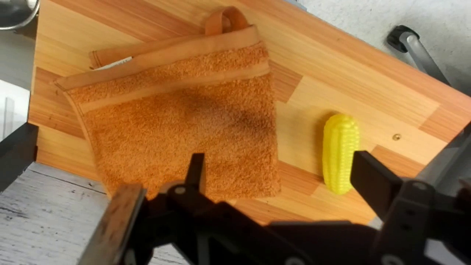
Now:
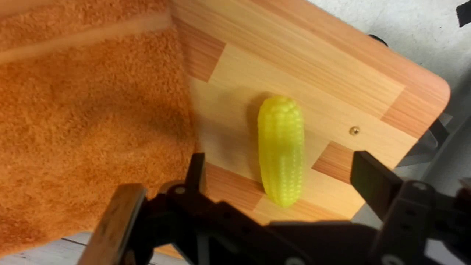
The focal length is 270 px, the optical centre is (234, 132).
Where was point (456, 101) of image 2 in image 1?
out of view
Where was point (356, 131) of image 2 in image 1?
[398, 138]
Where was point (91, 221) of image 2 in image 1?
hidden
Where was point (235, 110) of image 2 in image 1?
[305, 122]
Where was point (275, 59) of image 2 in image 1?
[339, 86]
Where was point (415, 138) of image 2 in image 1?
[445, 142]
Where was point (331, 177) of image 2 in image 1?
hidden
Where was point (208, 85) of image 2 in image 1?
[286, 105]
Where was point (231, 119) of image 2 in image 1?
[301, 129]
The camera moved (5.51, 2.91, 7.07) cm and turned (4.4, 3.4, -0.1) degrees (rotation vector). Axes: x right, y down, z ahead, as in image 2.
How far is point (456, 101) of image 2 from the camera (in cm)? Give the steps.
Same point in image 1: out of view, so can't triangulate
Depth by eye ≈ 89.9 cm
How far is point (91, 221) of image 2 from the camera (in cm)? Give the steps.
Same point in image 1: hidden, so can't triangulate
Depth by eye ≈ 22.1 cm
